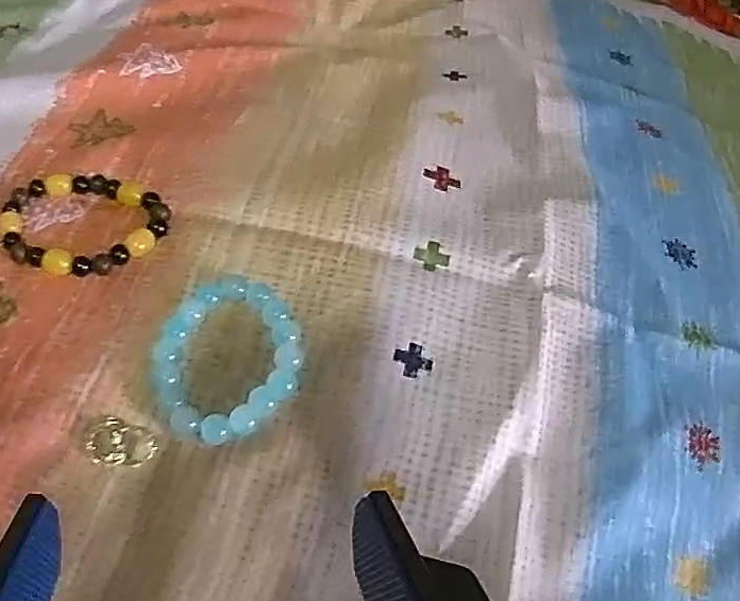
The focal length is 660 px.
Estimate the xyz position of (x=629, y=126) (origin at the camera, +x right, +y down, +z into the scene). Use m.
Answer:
(0.179, -0.116, 0.407)

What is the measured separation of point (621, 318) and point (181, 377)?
20.3 cm

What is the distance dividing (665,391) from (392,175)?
0.558 feet

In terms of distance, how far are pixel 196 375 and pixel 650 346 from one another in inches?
8.13

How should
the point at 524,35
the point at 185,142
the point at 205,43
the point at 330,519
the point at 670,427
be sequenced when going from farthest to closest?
the point at 524,35 > the point at 205,43 > the point at 185,142 > the point at 670,427 > the point at 330,519

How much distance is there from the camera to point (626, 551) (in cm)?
23.0

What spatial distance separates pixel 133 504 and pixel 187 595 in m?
0.039

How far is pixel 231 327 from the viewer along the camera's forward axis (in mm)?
264

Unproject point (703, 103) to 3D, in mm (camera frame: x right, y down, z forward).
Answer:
(277, -159, 465)

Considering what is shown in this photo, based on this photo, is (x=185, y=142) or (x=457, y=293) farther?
(x=185, y=142)

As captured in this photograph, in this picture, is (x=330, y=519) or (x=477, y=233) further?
(x=477, y=233)

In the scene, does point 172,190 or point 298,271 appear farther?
point 172,190

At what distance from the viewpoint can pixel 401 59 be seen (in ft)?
1.370

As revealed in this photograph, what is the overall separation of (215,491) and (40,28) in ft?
1.243

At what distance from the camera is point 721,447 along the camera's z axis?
266mm

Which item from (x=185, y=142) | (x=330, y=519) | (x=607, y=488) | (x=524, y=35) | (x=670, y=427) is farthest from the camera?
(x=524, y=35)

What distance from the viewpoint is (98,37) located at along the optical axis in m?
0.401

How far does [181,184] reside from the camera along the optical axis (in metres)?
0.314

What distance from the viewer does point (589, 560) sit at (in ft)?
0.734

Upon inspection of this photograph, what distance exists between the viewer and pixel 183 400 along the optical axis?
0.786 ft

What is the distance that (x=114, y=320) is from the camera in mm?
259

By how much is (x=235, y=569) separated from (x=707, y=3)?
724 millimetres

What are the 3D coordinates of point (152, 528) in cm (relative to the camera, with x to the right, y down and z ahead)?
(-7.3, 7.9, 20.6)
